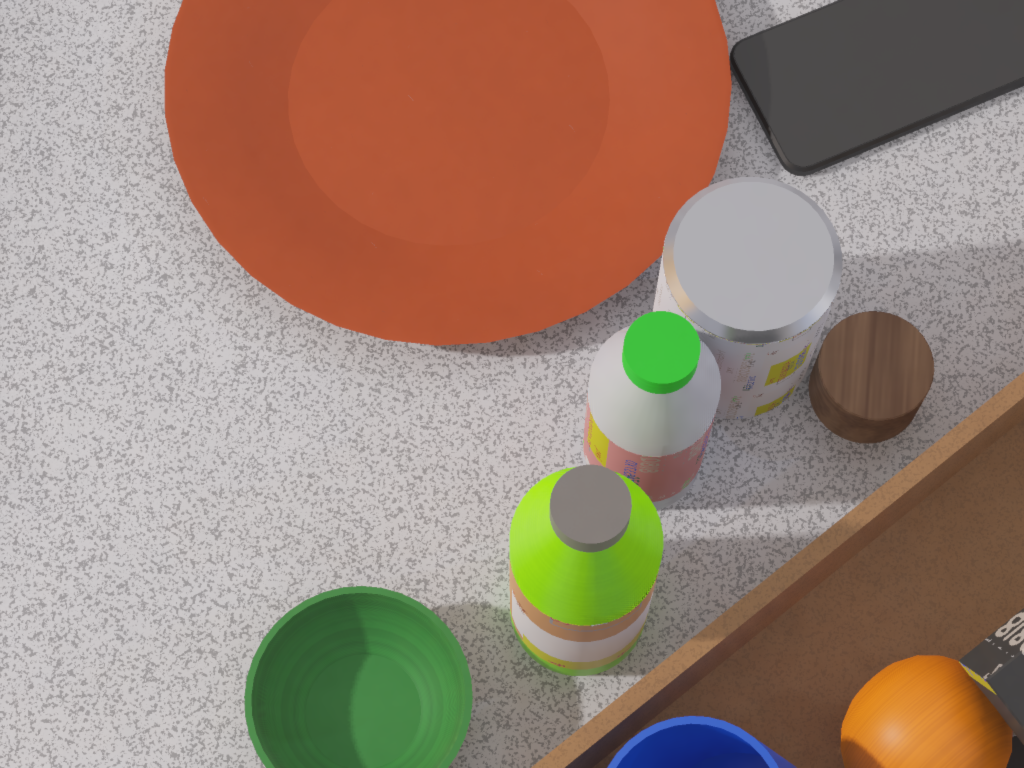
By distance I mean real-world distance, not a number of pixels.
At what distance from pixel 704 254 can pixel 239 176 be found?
23.9cm

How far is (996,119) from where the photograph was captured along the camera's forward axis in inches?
41.09

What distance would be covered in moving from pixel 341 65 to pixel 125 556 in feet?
0.839

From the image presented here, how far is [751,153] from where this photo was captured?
1.038 metres

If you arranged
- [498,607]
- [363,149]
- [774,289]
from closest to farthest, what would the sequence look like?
1. [774,289]
2. [498,607]
3. [363,149]

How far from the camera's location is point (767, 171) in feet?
3.397

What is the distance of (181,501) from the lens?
985mm

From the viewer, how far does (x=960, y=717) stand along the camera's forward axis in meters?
0.873

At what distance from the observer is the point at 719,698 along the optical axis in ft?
3.127

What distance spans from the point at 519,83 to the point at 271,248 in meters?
0.145

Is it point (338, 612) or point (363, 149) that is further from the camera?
point (363, 149)

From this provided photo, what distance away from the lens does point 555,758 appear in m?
0.873

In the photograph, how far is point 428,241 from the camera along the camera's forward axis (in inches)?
40.16

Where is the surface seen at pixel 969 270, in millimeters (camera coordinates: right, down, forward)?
(212, -53, 1019)

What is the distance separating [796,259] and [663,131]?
149 mm

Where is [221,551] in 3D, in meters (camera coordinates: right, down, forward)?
(-0.129, 0.074, 0.977)

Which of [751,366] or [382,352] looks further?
[382,352]

